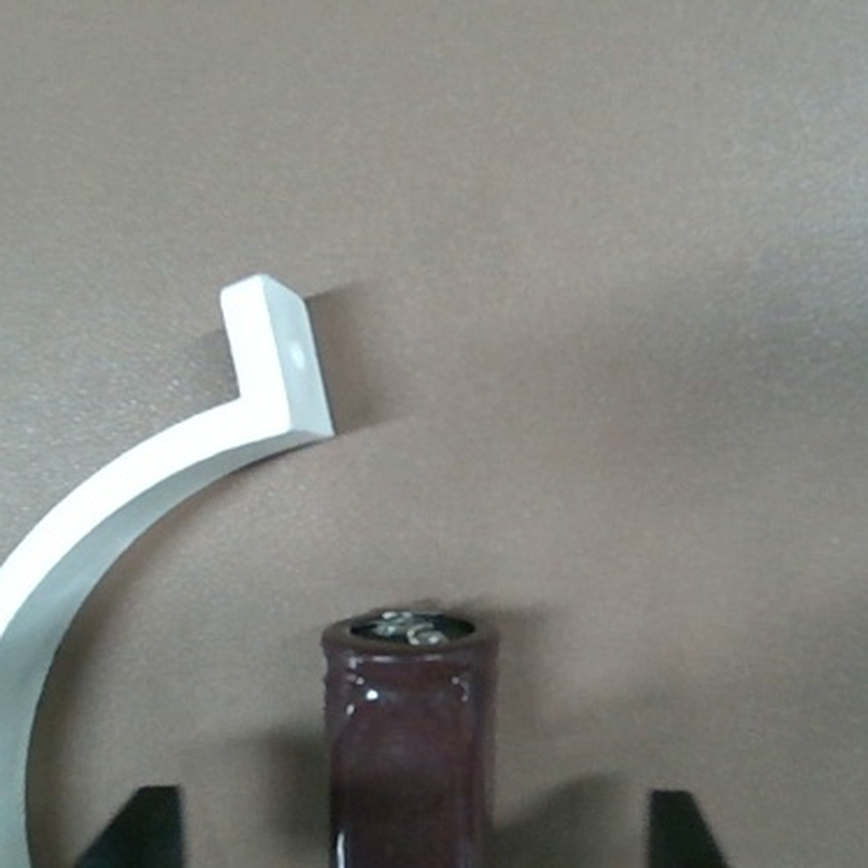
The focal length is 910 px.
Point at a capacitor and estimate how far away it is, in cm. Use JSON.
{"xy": [410, 806], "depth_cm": 14.4}
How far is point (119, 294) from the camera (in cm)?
16.4
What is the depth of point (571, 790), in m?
0.169
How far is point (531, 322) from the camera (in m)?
0.160
